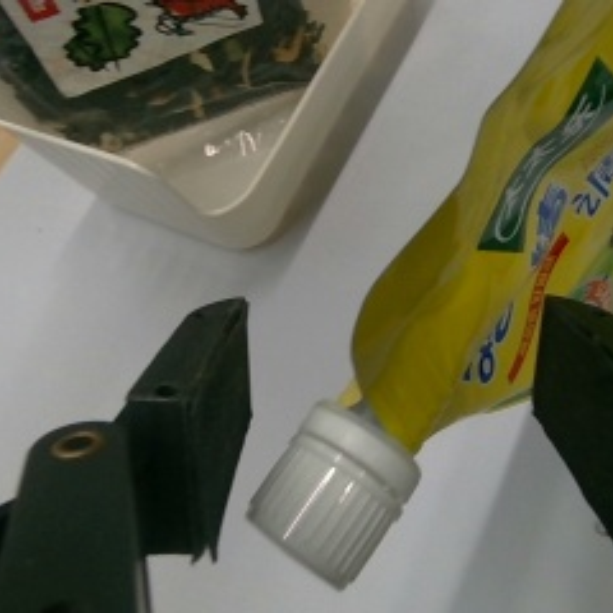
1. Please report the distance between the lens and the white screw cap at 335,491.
8.0 centimetres from the camera.
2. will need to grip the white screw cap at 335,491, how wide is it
Looks like 1.9 centimetres.
